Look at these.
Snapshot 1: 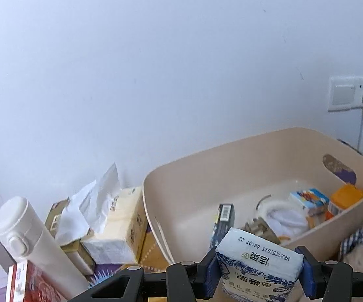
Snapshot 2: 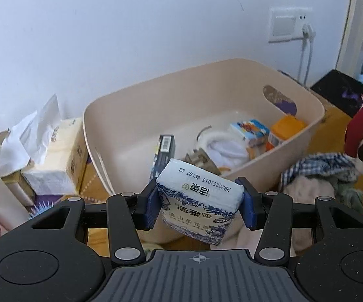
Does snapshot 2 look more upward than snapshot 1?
no
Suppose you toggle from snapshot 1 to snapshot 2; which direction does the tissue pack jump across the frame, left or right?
left
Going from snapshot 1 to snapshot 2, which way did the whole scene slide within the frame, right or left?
left
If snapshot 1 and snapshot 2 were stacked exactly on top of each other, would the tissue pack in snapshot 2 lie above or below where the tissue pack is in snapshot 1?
above
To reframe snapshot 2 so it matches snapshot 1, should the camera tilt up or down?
up
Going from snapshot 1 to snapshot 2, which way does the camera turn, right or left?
right
